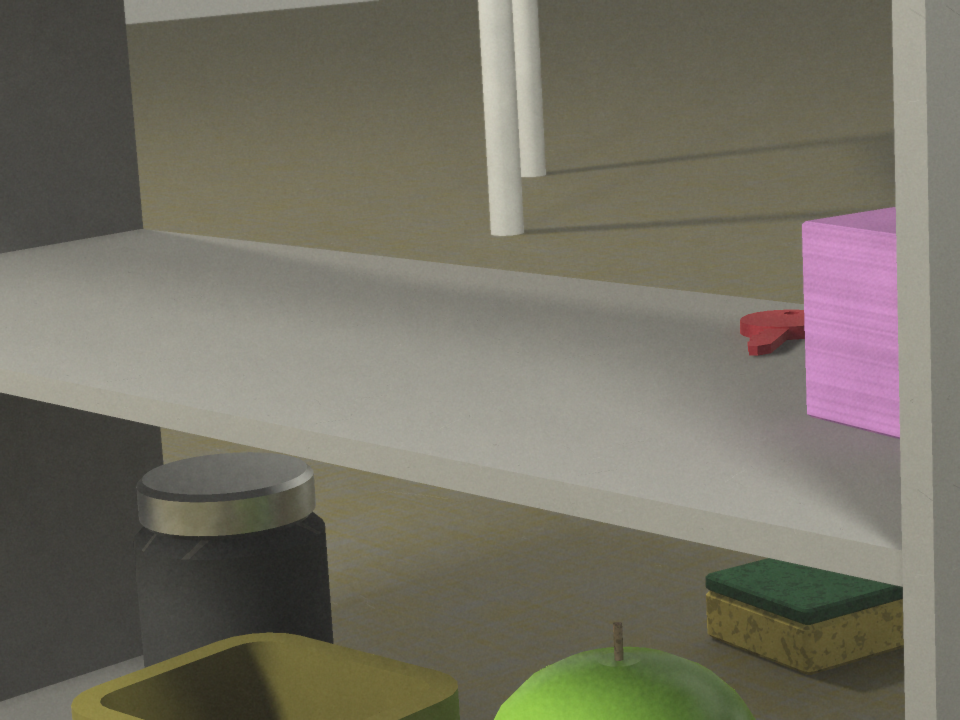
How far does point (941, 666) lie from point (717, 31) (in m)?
3.872

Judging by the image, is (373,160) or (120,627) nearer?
(120,627)

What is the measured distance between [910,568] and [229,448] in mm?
854

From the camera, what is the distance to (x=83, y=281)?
74.6 centimetres

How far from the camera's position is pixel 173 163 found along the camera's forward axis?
2.583m

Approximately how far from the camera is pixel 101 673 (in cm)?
86.2

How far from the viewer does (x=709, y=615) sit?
0.880m

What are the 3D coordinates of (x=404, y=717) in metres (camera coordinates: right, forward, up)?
(-0.020, 0.620, -0.097)

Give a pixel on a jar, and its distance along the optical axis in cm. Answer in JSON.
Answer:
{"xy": [229, 552], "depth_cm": 72.0}

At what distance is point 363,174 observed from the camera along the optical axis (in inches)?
93.94

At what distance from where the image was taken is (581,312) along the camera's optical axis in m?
0.645

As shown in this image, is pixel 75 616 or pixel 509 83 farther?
pixel 509 83

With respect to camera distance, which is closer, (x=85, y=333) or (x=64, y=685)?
(x=85, y=333)

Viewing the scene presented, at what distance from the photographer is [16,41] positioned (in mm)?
812

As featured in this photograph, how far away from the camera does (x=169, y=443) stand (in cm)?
125.1

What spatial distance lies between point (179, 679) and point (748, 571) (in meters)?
0.283

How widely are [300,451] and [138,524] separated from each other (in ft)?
1.185

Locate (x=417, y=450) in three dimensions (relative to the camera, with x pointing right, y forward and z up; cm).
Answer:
(-1.4, 49.7, -2.0)
